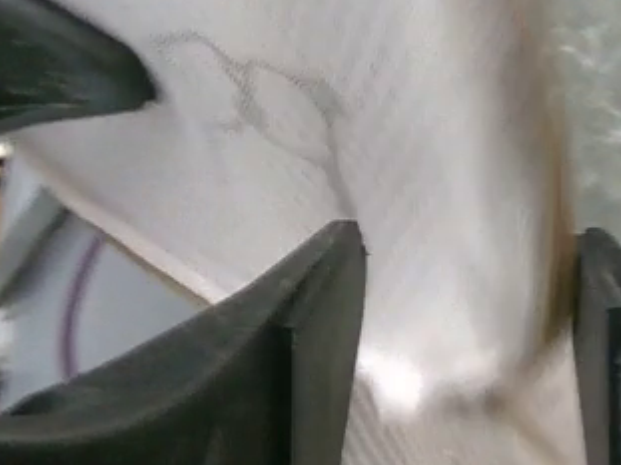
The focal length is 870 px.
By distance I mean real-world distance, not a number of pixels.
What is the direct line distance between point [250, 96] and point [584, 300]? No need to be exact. approximately 80 mm
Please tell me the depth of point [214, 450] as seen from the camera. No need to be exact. approximately 74 mm
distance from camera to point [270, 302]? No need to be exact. approximately 108 mm
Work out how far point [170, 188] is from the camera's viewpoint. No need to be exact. approximately 203 mm
